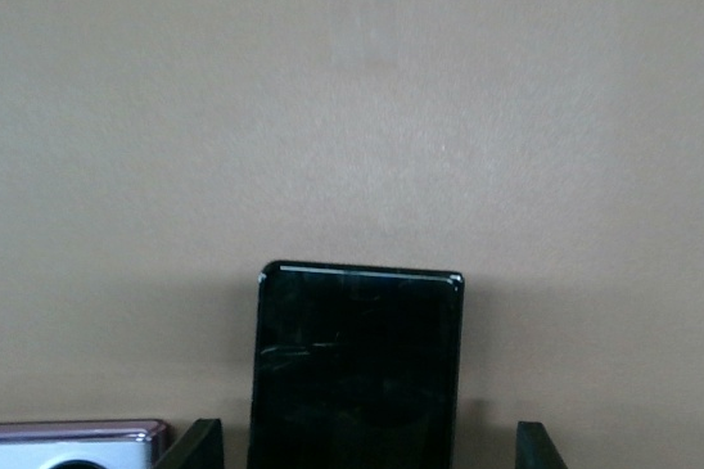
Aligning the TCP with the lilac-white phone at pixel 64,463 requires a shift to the left.
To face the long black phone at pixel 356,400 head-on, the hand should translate 0.2 in to the left and 0.5 in up.
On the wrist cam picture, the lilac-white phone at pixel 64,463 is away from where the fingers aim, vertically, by 0.5 in down.
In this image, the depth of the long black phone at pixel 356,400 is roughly 6.4 in.
